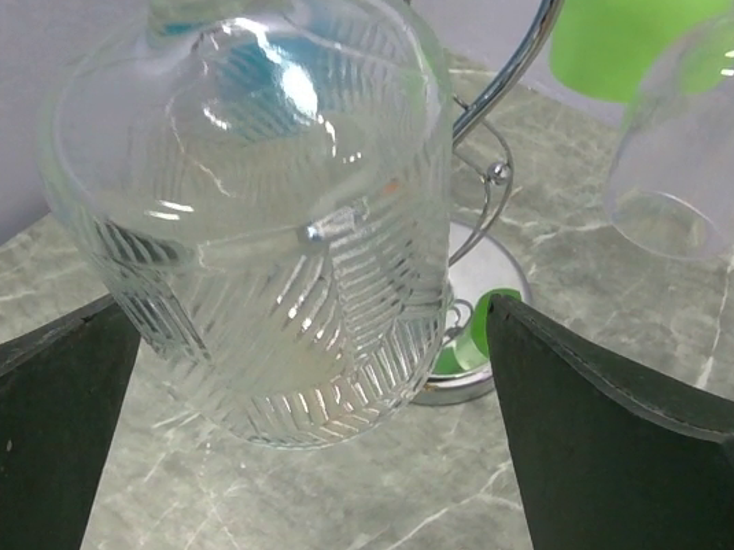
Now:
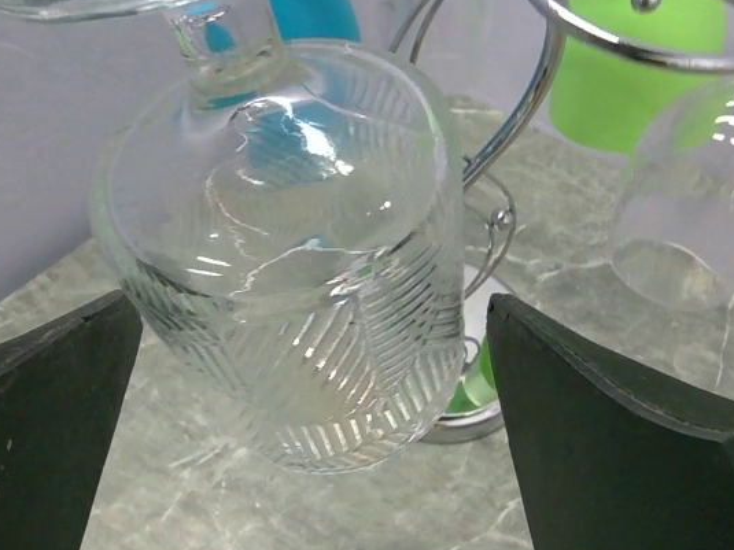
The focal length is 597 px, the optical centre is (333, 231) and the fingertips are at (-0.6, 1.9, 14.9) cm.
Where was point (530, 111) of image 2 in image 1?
[534, 50]
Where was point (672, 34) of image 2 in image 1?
out of view
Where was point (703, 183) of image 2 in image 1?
[708, 123]
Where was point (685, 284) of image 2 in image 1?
[689, 235]
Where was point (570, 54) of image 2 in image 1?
out of view
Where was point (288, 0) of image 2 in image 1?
out of view
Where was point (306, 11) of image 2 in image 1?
out of view
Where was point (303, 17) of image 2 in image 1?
out of view
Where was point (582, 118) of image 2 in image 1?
[583, 64]
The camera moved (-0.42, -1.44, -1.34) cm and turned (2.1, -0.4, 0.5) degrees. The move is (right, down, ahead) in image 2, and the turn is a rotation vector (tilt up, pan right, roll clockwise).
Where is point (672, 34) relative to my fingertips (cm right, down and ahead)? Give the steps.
Same point in image 1: out of view, so can't triangulate
Depth ≈ 27.1 cm
Right of the camera ≈ 15.6 cm
Down from the camera ≈ -9.0 cm
From the fingertips = (right, down, depth) - fingertips = (15.6, -9.0, 27.1) - (-0.6, 1.9, 14.9) = (16.2, -10.9, 12.2) cm
Between the fingers? no
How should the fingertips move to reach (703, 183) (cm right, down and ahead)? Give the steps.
Same point in image 1: (708, 123)
Lens distortion: small
With the camera's turn undone = (708, 123) rotated by (-2.1, 0.4, -0.5) degrees = (711, 142)
Shift in y = 142 - 183 = -41 px
Pixels from centre = 142 - 231 = -89 px
Depth = (focal length × move down - pixels from centre × move ahead) / shift = (597 × (-1.44) - (-89) × (-1.34)) / (-41) = (-859.68 - 119.26) / (-41) = -978.94 / (-41) = 23.9 cm
Right of the camera ≈ 15.0 cm
Down from the camera ≈ -2.0 cm
From the fingertips = (right, down, depth) - fingertips = (15.0, -2.0, 23.9) - (-0.6, 1.9, 14.9) = (15.6, -3.9, 9.0) cm
Between the fingers? no
